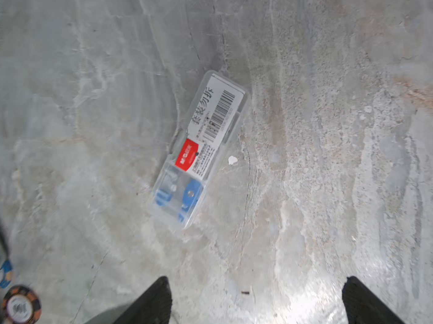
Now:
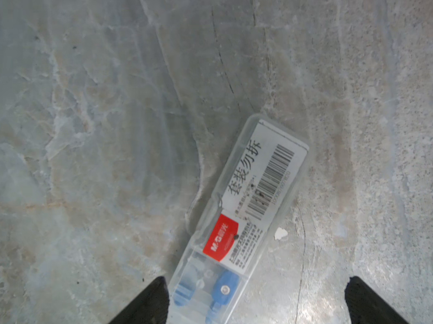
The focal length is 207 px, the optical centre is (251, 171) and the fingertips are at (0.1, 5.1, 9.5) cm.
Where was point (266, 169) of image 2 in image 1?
[216, 107]
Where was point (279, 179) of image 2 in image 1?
[225, 113]
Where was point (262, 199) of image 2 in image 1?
[214, 128]
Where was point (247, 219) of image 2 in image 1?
[204, 141]
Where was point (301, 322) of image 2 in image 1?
[248, 225]
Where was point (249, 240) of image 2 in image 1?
[205, 156]
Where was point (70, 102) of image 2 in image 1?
[90, 67]
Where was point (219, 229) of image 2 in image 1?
[186, 149]
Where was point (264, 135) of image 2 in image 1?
[215, 84]
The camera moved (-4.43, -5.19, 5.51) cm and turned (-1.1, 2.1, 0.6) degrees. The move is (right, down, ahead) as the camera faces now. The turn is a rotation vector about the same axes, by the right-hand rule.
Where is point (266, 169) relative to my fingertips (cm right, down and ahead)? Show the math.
Same point in image 1: (216, 107)
Lens distortion: small, but non-square pixels can throw off triangulation
Estimated depth ≈ 12.3 cm
Right of the camera = (x - centre x) * depth / focal length = (266 - 251) * 12.3 / 207 = 0.9 cm
Down from the camera = (y - centre y) * depth / focal length = (169 - 171) * 12.3 / 207 = -0.1 cm
Offset = (right, down, depth) - fingertips = (0.9, -0.1, 12.3) - (0.1, 5.1, 9.5) = (0.8, -5.2, 2.8) cm
Is that point where the fingertips would close? no
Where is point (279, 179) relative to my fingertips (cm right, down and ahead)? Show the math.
Same point in image 1: (225, 113)
Lens distortion: small, but non-square pixels can throw off triangulation
Estimated depth ≈ 12.7 cm
Right of the camera = (x - centre x) * depth / focal length = (279 - 251) * 12.7 / 207 = 1.7 cm
Down from the camera = (y - centre y) * depth / focal length = (179 - 171) * 12.7 / 207 = 0.5 cm
Offset = (right, down, depth) - fingertips = (1.7, 0.5, 12.7) - (0.1, 5.1, 9.5) = (1.6, -4.6, 3.2) cm
Is that point where the fingertips would close? no
